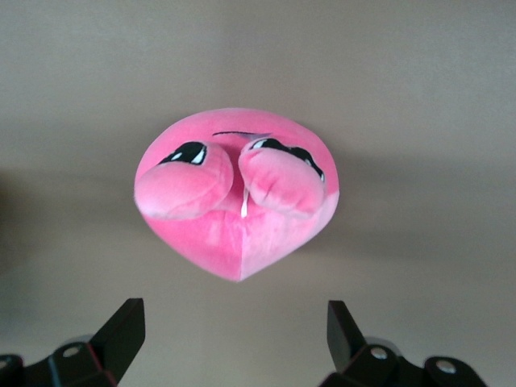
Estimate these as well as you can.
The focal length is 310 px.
how far is the toy at (237, 185) off the gripper centerline, left or right?
0.3 cm to the left.
At what distance from the camera does the toy at (237, 185) appear?
The depth is 20.0 cm.
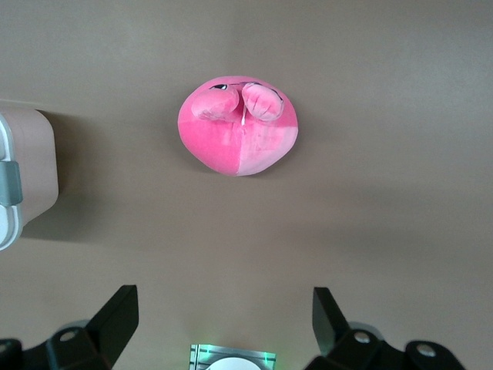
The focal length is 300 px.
how far is the toy at (239, 123) off the gripper centerline, left or right?
0.1 cm to the right.
At what distance from the camera does the toy at (239, 123) appear?
The depth is 39.2 cm.
